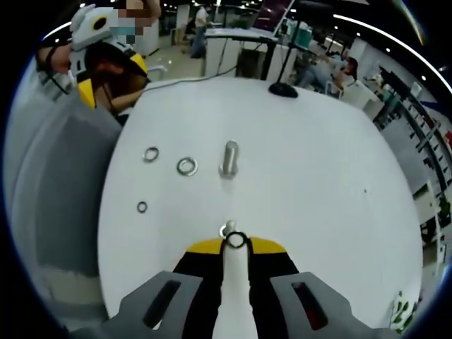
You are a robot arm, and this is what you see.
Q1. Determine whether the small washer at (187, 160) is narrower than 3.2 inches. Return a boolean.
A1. true

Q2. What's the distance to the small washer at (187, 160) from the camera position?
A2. 10.1 inches

